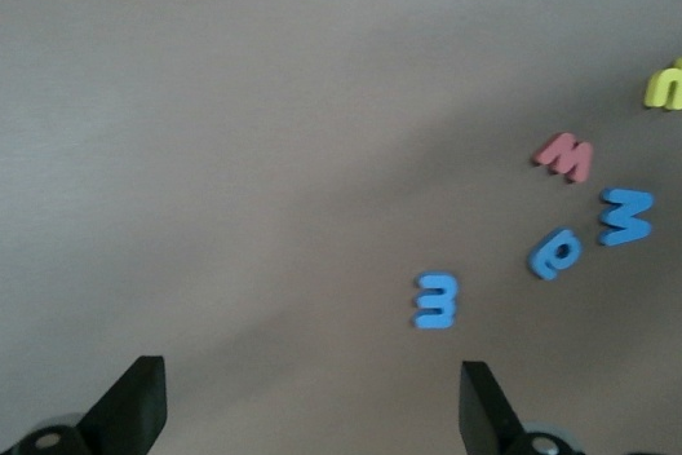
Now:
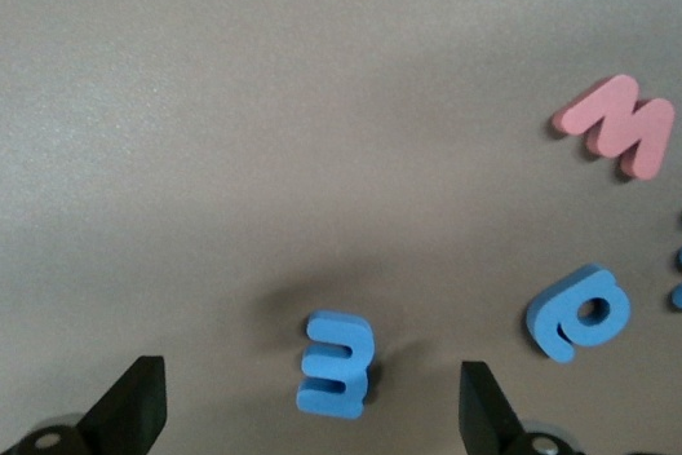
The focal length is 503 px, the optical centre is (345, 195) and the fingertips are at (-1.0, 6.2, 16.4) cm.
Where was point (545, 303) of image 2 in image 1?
[538, 250]
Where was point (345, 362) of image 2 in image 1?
[441, 297]
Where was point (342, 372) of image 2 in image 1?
[440, 303]
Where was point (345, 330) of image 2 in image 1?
[440, 280]
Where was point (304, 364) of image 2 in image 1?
[419, 302]
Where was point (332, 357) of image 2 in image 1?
[434, 295]
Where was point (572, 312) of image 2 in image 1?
[552, 253]
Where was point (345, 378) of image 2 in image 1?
[442, 305]
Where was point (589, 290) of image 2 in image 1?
[559, 240]
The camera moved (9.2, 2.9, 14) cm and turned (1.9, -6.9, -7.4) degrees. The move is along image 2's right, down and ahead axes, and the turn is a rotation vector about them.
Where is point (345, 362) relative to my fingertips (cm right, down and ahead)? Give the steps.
Same point in image 1: (441, 297)
Lens distortion: small
With the camera's turn undone = (441, 297) rotated by (-1.9, 6.9, 7.4) degrees = (491, 334)
Parallax in x = 491 - 345 = 146 px
Pixels from centre = 491 - 345 = 146 px
Depth = (focal length × move right - pixels from centre × move ahead) / parallax = (503 × 9.2 - 146 × 14) / 146 = (4627.6 - 2044) / 146 = 2583.6 / 146 = 17.7 cm
Right of the camera = (x - centre x) × depth / focal length = (345 - 345) × 17.7 / 503 = 0.0 cm
Down from the camera = (y - centre y) × depth / focal length = (362 - 195) × 17.7 / 503 = 5.9 cm
Offset = (right, down, depth) - fingertips = (0.0, 5.9, 17.7) - (-1.0, 6.2, 16.4) = (1.0, -0.3, 1.3) cm
If I closed now, would that point be between the fingertips? maybe
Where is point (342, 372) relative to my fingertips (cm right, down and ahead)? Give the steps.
Same point in image 1: (440, 303)
Lens distortion: small
With the camera's turn undone = (440, 303) rotated by (-1.9, 6.9, 7.4) degrees = (489, 340)
Parallax in x = 489 - 342 = 147 px
Pixels from centre = 489 - 345 = 144 px
Depth = (focal length × move right - pixels from centre × move ahead) / parallax = (503 × 9.2 - 144 × 14) / 147 = (4627.6 - 2016) / 147 = 2611.6 / 147 = 17.8 cm
Right of the camera = (x - centre x) × depth / focal length = (342 - 345) × 17.8 / 503 = -0.1 cm
Down from the camera = (y - centre y) × depth / focal length = (372 - 195) × 17.8 / 503 = 6.3 cm
Offset = (right, down, depth) - fingertips = (-0.1, 6.3, 17.8) - (-1.0, 6.2, 16.4) = (0.9, 0.1, 1.4) cm
If I closed now, would that point be between the fingertips? maybe
